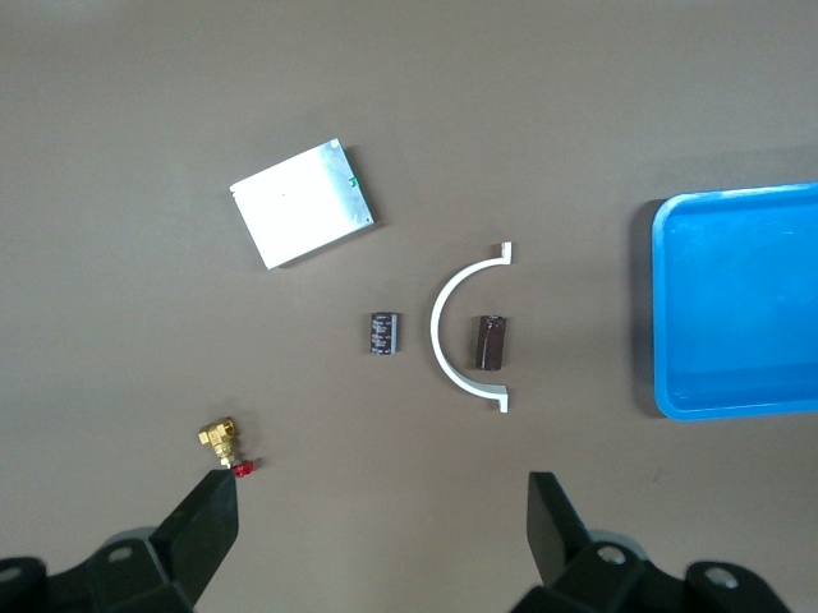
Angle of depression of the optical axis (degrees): 83 deg
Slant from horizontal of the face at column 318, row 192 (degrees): 1 deg
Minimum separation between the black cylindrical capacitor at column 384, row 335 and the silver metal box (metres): 0.092 m
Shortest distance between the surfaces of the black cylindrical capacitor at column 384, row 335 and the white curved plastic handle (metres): 0.039 m
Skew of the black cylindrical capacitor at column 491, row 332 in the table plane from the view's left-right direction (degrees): 87 deg
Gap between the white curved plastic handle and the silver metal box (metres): 0.111 m
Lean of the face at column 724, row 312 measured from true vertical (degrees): 89 deg
